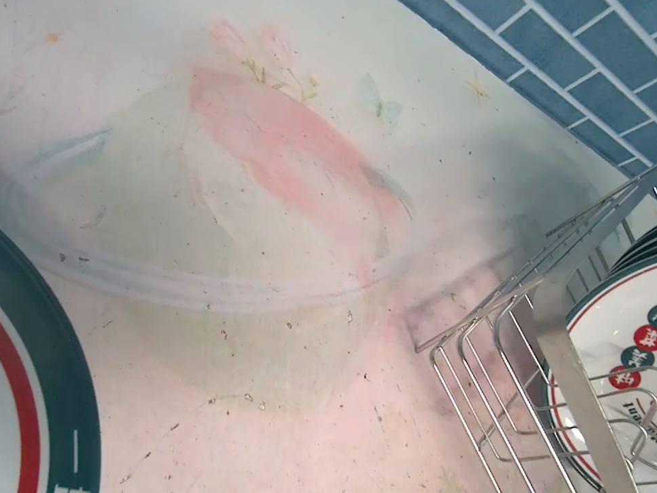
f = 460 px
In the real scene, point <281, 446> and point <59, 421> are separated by 12.1 cm, point to point.
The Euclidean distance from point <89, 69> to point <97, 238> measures 8.6 cm.
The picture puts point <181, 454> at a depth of 20.0 cm.
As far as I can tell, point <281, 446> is 23.4 cm from the camera.
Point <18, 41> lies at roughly 22.1 cm from the camera.
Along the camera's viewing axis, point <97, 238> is 21.1 cm out.
